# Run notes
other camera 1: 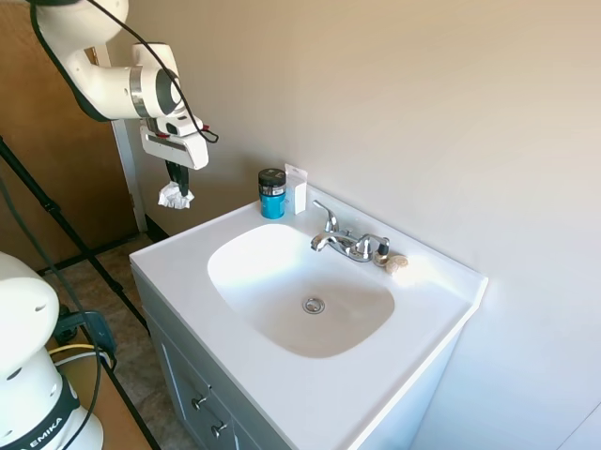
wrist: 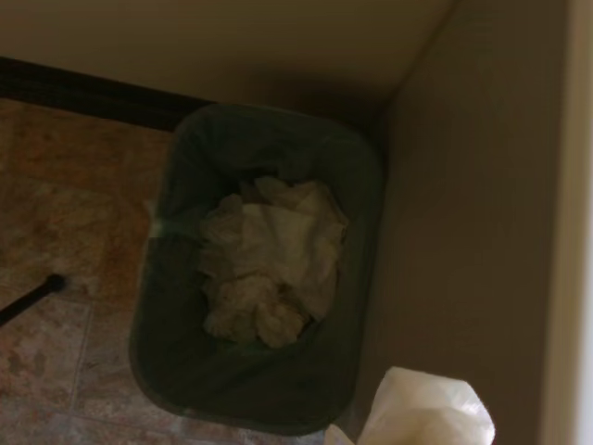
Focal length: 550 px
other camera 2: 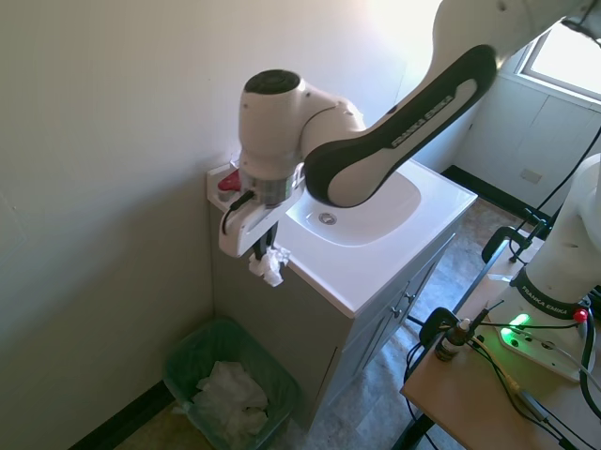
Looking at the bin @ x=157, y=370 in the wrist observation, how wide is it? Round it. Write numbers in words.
Twenty-seven centimetres
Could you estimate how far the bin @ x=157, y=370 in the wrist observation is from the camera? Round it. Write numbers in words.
Sixty-eight centimetres
